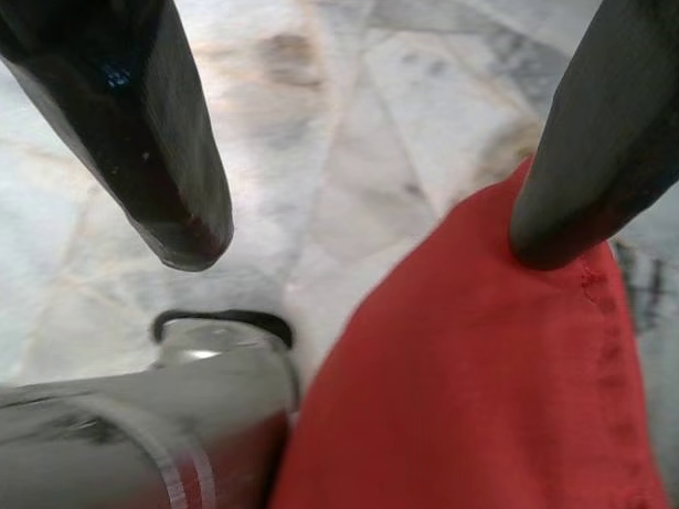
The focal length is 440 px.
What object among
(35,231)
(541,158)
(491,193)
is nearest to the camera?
(541,158)

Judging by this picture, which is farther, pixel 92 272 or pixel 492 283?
pixel 92 272

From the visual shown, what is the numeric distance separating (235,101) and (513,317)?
2.127 ft

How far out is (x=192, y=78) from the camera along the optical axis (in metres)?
0.06

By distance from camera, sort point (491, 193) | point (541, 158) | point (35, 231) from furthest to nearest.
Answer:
point (35, 231) → point (491, 193) → point (541, 158)

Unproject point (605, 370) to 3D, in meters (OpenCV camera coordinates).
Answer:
(0.051, 0.022, 0.082)

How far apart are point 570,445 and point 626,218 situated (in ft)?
0.15

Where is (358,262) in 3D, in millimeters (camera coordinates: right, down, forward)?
(27, 12, 650)

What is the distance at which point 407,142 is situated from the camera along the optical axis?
2.262 feet

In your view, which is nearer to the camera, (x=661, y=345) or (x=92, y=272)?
(x=92, y=272)

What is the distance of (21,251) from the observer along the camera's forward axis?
1.890 feet

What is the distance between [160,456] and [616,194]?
115 millimetres

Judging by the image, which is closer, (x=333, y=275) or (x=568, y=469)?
(x=568, y=469)

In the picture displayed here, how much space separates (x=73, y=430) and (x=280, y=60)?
67.1cm

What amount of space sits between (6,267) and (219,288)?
10.98 inches

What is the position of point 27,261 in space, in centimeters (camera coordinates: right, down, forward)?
(-42.0, 0.9, 57.5)

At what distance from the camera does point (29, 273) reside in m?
0.57

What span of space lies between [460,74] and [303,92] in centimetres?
26.8

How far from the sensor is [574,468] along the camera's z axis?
0.282 ft

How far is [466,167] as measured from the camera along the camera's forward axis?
0.70 metres

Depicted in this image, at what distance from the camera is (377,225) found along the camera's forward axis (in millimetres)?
664

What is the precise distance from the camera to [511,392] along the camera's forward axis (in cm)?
8.4

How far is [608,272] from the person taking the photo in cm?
8.9
